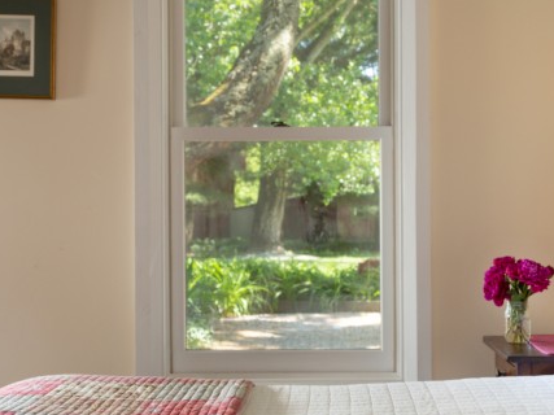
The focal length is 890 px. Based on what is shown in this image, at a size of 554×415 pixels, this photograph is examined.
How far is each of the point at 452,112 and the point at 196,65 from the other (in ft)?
3.34

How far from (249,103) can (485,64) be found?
0.93 m

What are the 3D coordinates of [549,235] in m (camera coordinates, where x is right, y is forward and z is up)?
(1.03, 3.30, -0.11)

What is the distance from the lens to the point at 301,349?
139 inches

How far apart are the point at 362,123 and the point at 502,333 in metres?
0.98

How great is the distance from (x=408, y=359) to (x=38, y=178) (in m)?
1.55

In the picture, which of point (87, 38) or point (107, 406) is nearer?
point (107, 406)

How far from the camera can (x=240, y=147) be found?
3.52 m

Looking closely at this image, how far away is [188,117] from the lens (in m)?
3.55

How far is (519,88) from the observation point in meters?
3.29

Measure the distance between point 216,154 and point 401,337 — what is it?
1.02 m

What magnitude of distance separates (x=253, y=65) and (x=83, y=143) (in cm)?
72

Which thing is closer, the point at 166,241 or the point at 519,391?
the point at 519,391

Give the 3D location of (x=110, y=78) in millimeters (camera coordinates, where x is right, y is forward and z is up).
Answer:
(-618, 3394, 484)

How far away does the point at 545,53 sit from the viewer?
3285 millimetres

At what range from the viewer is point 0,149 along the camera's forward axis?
3423 mm

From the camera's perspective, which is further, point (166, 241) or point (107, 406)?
point (166, 241)

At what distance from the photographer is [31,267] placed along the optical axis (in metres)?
3.43

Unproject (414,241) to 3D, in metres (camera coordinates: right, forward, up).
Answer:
(0.51, 3.31, -0.13)

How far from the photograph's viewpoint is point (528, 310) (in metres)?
3.25

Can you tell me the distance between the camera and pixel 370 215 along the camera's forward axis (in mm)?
3512
